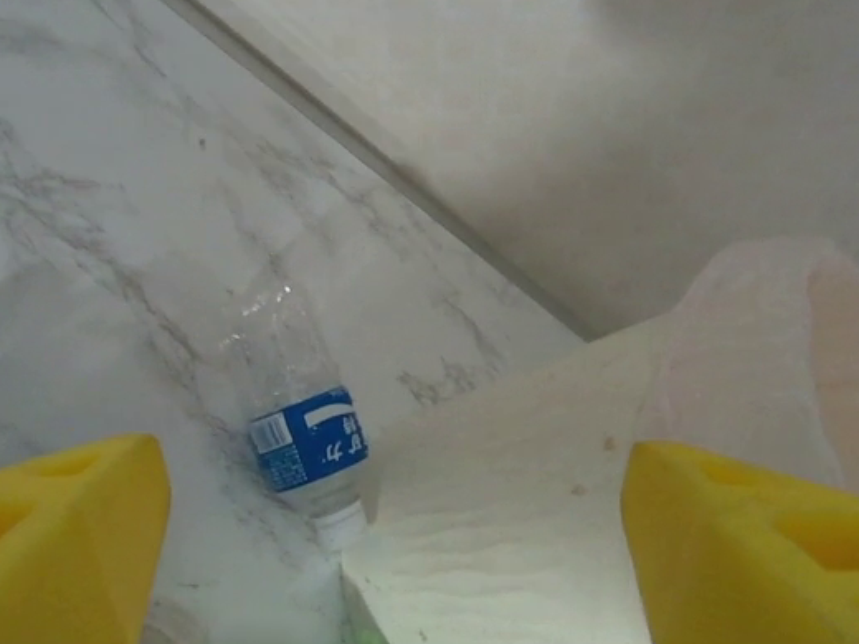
### Can u tell how long the blue label located at (313, 438) is
In cm, please.
6.2cm.

### To pick up the blue label located at (313, 438), how wide is it across (cm)?
4.4cm.

### Estimate depth: the blue label located at (313, 438). In cm, please.
36.9cm.

